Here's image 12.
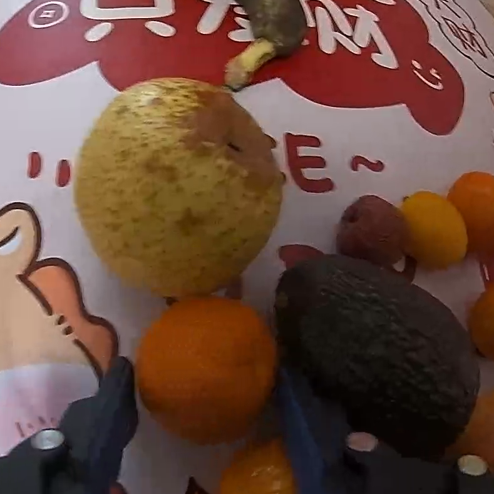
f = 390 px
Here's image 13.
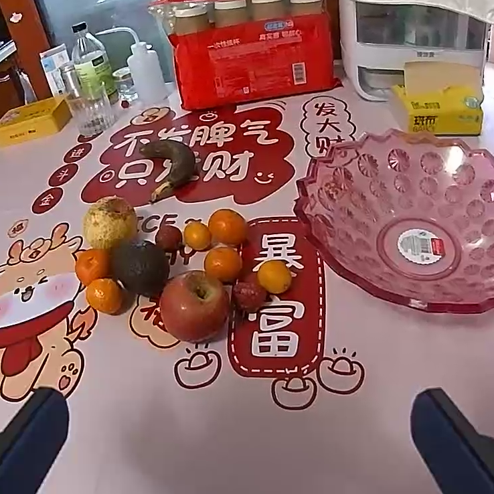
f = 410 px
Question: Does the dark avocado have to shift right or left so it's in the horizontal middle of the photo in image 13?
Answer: Right.

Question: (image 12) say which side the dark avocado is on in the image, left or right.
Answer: Right.

